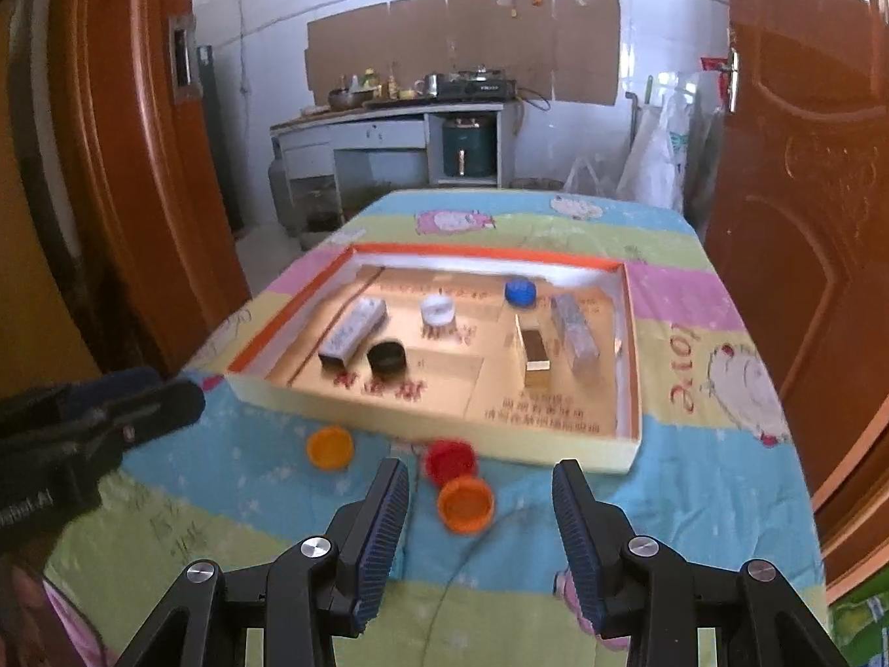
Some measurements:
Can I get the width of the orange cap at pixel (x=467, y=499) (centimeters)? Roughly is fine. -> My estimate is 3 centimeters.
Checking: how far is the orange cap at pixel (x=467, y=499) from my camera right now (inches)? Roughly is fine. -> That's 8 inches.
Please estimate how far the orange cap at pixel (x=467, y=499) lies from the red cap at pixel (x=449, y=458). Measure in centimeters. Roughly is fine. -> Straight line: 3 centimeters.
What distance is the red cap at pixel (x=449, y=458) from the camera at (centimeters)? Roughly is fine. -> The red cap at pixel (x=449, y=458) sits about 23 centimeters away.
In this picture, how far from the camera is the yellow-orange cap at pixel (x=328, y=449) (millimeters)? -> Looks like 242 millimeters.
